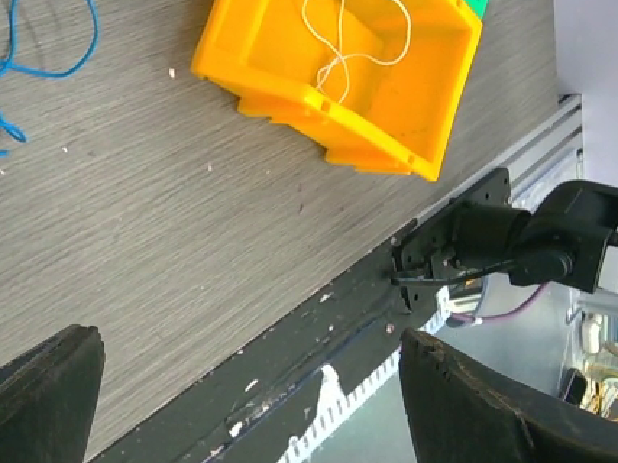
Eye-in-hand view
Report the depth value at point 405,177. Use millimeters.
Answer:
Maybe 513 millimeters.
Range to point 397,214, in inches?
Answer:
20.1 inches.
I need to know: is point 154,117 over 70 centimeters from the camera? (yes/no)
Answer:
No
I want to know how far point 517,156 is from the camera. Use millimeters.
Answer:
Roughly 660 millimeters from the viewpoint.
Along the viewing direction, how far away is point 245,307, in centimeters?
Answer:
39.7 centimeters from the camera.
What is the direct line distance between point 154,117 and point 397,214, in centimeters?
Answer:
I get 25.3 centimeters.
